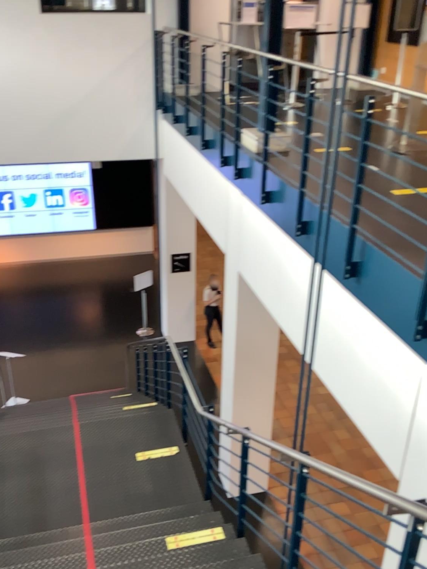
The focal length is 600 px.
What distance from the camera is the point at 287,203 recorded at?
5017 millimetres

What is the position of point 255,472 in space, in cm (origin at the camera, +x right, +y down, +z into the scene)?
(27, 119, 378)

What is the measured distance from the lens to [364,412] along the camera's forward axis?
4299 millimetres

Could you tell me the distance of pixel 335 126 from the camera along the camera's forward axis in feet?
13.3

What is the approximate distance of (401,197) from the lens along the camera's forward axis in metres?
3.39

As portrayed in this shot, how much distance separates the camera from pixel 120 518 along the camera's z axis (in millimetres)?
4529

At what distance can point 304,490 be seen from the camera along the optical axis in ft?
9.78

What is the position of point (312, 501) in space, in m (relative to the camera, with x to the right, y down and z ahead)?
(0.48, 1.05, 2.89)

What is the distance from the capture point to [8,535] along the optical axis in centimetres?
449

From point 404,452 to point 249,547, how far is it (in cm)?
115

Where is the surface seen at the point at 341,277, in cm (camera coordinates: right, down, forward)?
(89, -4, 422)

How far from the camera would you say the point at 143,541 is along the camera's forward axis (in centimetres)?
404

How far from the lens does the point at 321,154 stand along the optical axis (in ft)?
14.3
